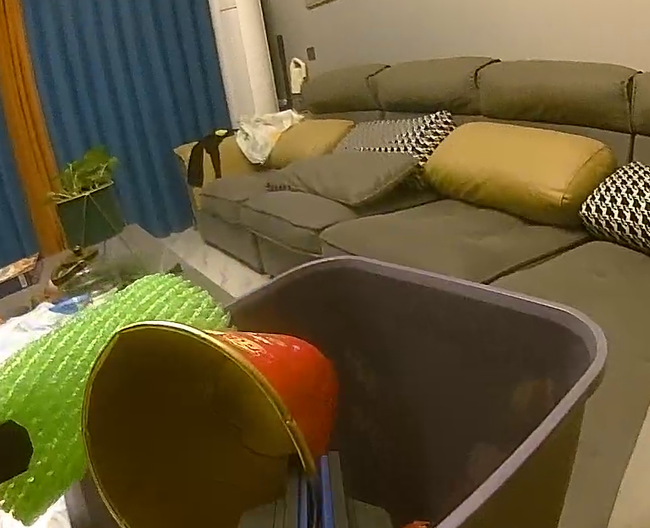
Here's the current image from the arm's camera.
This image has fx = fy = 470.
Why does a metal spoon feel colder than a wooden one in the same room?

Metal conducts heat away from your hand faster than wood does.

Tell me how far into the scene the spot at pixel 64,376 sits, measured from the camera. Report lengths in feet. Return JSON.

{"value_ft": 0.5}

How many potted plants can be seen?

Just one

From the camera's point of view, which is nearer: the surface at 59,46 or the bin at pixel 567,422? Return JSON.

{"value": "bin at pixel 567,422"}

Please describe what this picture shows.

A living room with a grey sectional sofa, cushions and blue and orange curtains is seen behind a dark open bin, with a red object with a gold-coloured inside and some bumpy green material in the foreground.

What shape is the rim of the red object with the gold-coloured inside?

Its rim is round.

